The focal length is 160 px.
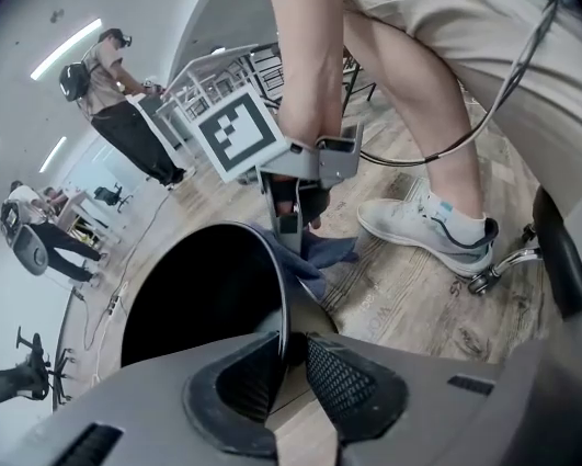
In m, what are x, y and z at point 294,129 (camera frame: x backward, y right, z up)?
(-0.150, 0.003, 0.100)

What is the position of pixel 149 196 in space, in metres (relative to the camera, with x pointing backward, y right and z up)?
(-1.864, -1.920, 0.541)

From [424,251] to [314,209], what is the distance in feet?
0.911

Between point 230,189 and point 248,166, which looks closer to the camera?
point 248,166

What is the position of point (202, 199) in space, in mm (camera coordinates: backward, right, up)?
(-914, -523, 209)

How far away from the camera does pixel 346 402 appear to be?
0.056 meters

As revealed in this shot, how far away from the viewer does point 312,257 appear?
0.679 feet

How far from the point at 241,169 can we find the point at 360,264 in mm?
311

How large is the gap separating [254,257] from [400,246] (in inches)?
12.65

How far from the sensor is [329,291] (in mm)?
335

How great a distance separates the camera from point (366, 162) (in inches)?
22.28

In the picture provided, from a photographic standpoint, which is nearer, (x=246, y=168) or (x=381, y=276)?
(x=246, y=168)

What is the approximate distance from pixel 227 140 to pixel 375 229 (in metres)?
0.351

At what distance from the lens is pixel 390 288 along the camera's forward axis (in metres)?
0.287

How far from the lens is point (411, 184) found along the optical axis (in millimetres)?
431

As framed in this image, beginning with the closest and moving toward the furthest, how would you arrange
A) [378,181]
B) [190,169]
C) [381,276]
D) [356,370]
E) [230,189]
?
1. [356,370]
2. [381,276]
3. [378,181]
4. [230,189]
5. [190,169]

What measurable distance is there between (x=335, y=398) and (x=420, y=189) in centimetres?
54.3

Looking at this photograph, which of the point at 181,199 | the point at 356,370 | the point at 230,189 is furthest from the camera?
the point at 181,199

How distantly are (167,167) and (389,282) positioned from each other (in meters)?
1.678

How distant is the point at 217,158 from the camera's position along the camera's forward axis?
5.29 inches

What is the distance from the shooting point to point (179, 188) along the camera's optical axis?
1.322m

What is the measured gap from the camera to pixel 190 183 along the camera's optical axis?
4.081ft

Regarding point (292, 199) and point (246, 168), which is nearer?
point (246, 168)
